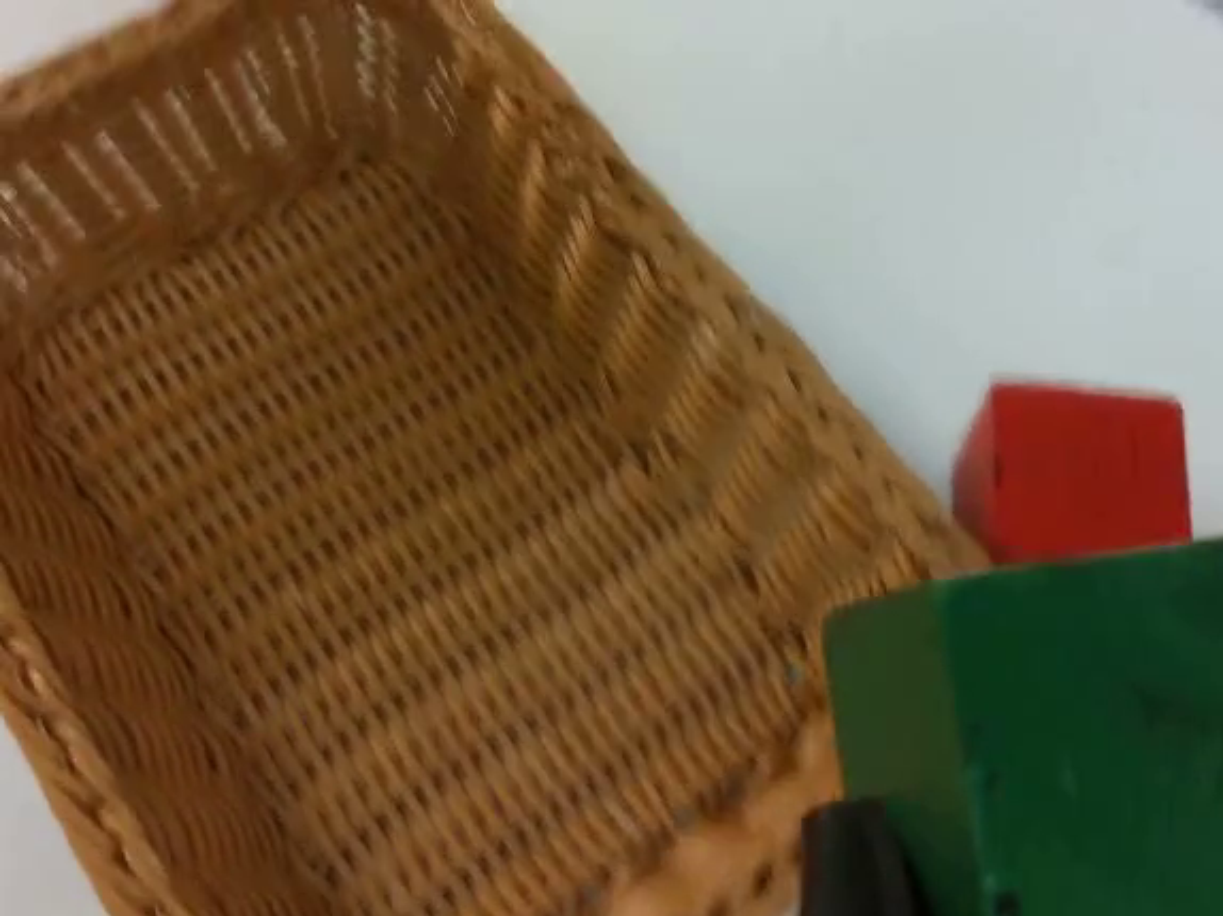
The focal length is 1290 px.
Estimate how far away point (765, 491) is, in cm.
33.5
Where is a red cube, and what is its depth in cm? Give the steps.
Pixel: (1070, 471)
Endpoints: (953, 474), (1185, 460)
Size in the image = sqrt((1185 - 953)**2 + (474 - 460)**2) = 232 px
Physical size ~ 6.1 cm
Distance from the camera = focal length * physical size / size in the image = 1290 * 6.1 / 232 = 33.9 cm
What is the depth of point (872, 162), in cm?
42.8
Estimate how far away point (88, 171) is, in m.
0.369
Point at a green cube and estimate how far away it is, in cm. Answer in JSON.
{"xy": [1119, 755], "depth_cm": 8.6}
